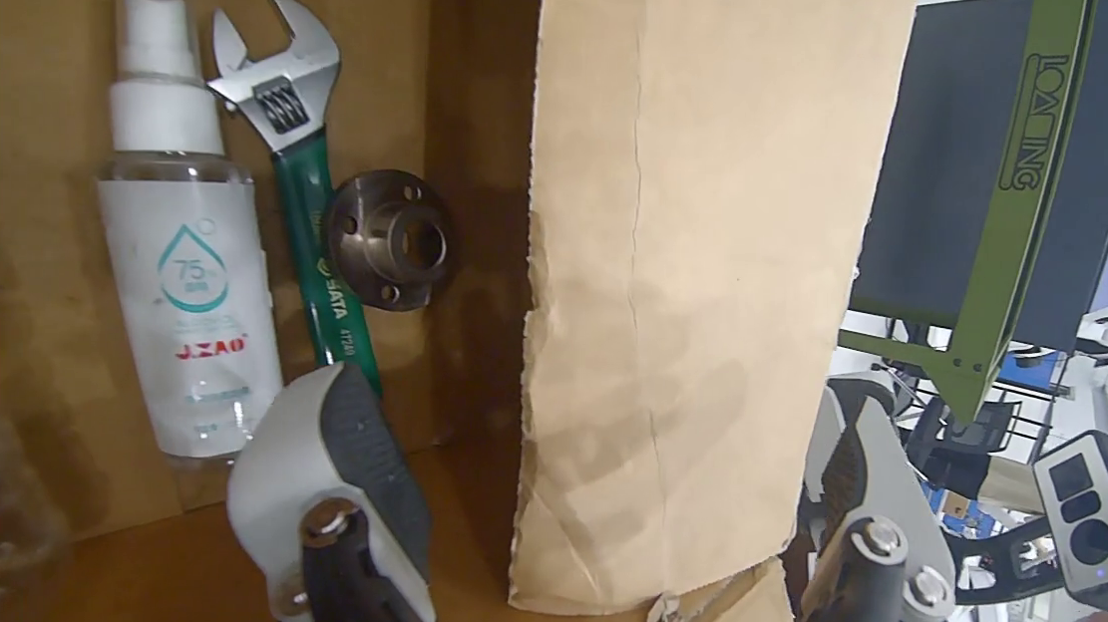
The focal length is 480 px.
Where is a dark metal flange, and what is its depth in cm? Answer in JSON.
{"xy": [391, 238], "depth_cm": 18.2}
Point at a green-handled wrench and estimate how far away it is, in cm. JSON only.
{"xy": [293, 175], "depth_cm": 16.5}
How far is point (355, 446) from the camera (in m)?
0.092
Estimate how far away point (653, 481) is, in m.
0.147
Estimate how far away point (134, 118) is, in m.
0.118
